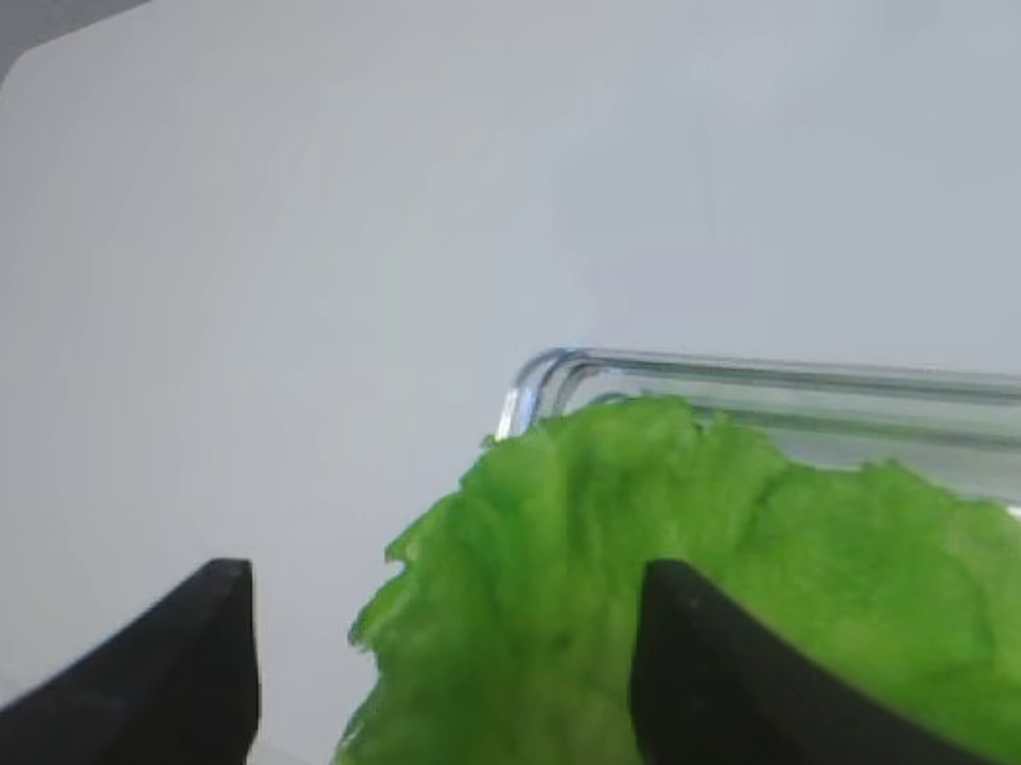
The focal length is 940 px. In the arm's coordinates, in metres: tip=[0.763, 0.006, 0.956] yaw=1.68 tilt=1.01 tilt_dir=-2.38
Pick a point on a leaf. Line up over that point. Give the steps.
Leaf: pixel (575, 602)
Spot straight below the gripper: (823, 697)
Error right in the picture ≈ -0.009 m
Error up in the picture ≈ 0.010 m
Picture right, in the arm's axes = (cos(yaw), sin(yaw)) = (cos(1.68), sin(1.68)) = (-0.109, 0.994)
Picture up, in the arm's axes = (-sin(yaw), cos(yaw)) = (-0.994, -0.109)
Move = error right · picture right + error up · picture up = -0.009 · (-0.109, 0.994) + 0.010 · (-0.994, -0.109) = (-0.009, -0.010) m
Goal = tip + move = (0.763, 0.006) + (-0.009, -0.010) = (0.754, -0.004) m
Length of the move = √((-0.009)² + (-0.010)²) = 0.013 m
Lined up before the move (within 0.02 m)? 0.013 < 0.02, so yes
